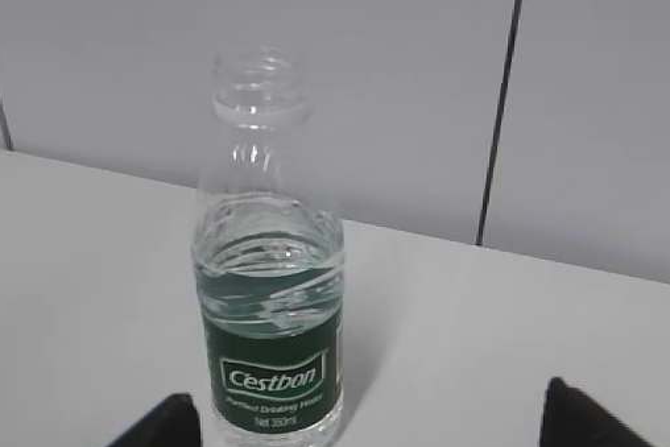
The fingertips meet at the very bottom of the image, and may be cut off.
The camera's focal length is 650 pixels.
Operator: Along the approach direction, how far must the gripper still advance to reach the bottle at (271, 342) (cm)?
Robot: 12.7 centimetres.
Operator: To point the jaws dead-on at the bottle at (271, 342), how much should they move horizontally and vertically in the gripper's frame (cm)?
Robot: 3.8 centimetres to the left; 5.2 centimetres down.
